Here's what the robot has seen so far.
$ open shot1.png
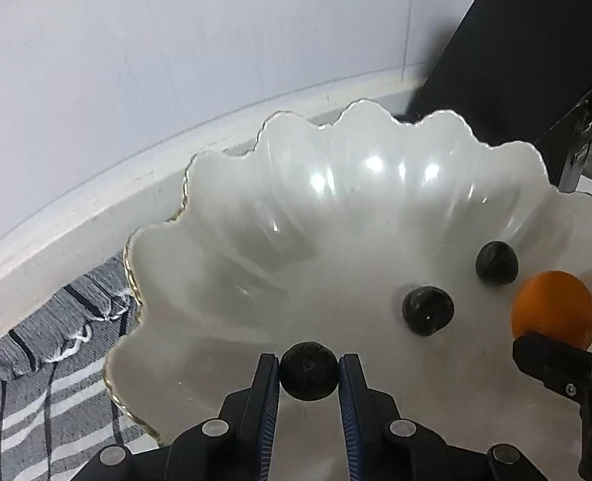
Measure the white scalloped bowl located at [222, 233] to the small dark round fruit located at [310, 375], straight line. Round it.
about 11cm
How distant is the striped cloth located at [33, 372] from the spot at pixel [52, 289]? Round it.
about 7cm
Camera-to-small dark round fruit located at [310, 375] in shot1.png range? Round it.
about 11cm
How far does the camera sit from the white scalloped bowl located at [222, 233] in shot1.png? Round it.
about 19cm
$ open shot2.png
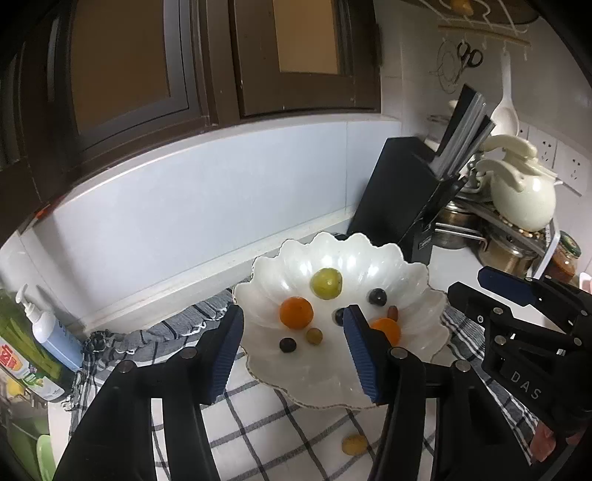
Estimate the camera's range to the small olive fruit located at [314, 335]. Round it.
about 29cm
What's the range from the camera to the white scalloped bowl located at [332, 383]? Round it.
about 24cm
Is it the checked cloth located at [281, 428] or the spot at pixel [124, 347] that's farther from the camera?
the spot at pixel [124, 347]
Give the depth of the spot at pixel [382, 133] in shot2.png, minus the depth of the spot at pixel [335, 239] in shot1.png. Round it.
20cm
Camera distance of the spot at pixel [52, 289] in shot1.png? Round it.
about 21cm
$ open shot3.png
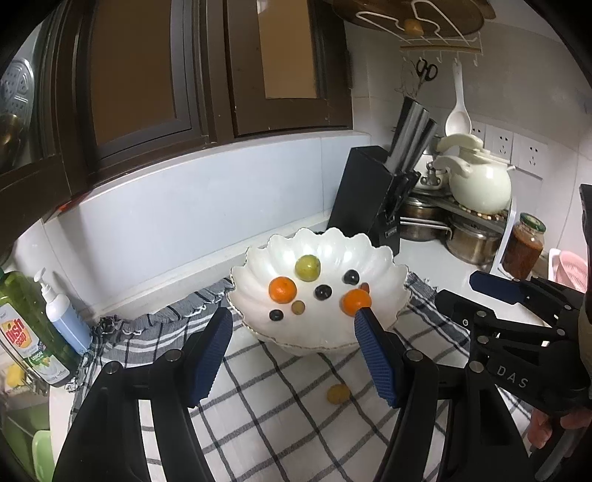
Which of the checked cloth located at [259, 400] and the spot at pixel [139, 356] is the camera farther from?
the spot at pixel [139, 356]
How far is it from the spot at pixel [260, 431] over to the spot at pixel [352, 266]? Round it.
about 33cm
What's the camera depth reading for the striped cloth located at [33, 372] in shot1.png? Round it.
about 18cm
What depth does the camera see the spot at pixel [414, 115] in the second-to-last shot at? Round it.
about 43cm
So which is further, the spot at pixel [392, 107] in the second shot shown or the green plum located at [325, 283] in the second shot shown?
the spot at pixel [392, 107] in the second shot shown
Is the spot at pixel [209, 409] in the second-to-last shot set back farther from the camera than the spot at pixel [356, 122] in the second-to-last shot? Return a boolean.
false
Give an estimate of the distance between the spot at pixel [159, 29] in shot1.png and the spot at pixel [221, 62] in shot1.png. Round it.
about 5cm
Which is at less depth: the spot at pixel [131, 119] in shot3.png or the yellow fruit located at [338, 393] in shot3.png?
the yellow fruit located at [338, 393] in shot3.png
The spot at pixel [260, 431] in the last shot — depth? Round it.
about 21cm
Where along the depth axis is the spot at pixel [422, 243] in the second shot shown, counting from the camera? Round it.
about 35cm
